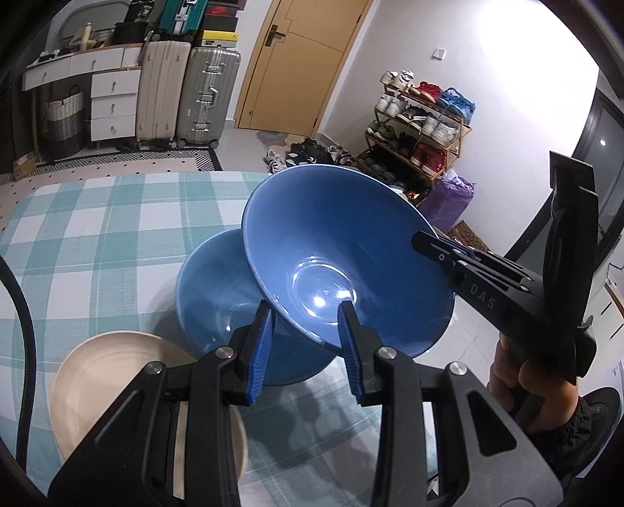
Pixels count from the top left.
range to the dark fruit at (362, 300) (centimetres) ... Dark fruit not visible
the blue bowl at (335, 250) depth from viewpoint (centimetres) ... 20.8
